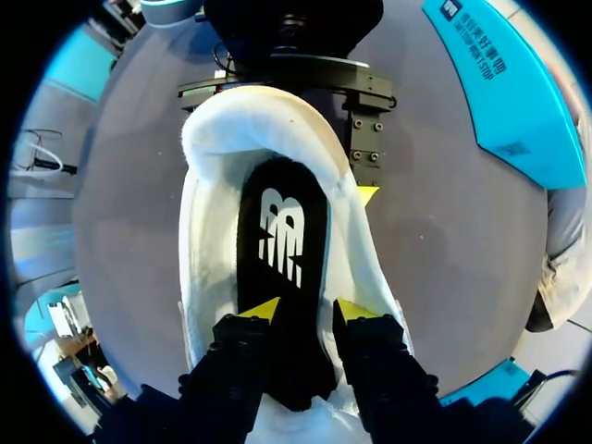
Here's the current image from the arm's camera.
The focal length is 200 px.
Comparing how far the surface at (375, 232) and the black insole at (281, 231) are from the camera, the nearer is the black insole at (281, 231).
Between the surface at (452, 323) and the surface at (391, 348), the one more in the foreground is the surface at (391, 348).
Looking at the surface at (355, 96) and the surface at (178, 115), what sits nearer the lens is the surface at (355, 96).
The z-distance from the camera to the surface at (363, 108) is 10cm.
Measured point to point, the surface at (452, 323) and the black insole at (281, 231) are 23cm apart.
